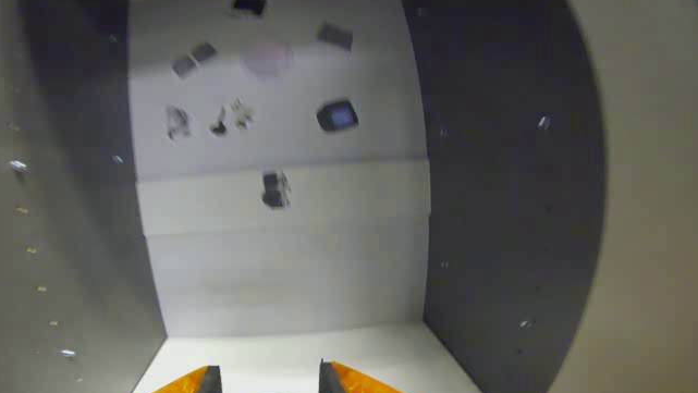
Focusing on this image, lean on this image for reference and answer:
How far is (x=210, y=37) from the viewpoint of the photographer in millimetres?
344

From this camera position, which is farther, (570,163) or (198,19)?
(198,19)

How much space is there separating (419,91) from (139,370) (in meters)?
0.48

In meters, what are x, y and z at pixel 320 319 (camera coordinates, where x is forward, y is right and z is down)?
(0.422, -0.030, 0.176)

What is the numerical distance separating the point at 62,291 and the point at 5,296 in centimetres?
6.5

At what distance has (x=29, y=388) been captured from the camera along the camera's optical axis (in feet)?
0.40

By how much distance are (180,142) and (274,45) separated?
164 mm

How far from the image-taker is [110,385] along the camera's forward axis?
219 millimetres

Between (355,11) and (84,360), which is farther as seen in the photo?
(355,11)

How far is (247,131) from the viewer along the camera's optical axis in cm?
37.2

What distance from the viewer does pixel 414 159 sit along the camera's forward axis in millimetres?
410

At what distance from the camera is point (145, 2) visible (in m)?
0.32

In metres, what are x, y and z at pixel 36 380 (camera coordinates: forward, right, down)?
(0.129, -0.190, 0.134)

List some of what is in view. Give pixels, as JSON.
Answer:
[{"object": "cabinet", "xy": [539, 252]}]

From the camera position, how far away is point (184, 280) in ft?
1.25

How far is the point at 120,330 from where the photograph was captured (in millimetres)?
267

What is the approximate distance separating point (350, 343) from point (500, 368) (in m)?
0.19

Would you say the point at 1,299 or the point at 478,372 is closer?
the point at 1,299
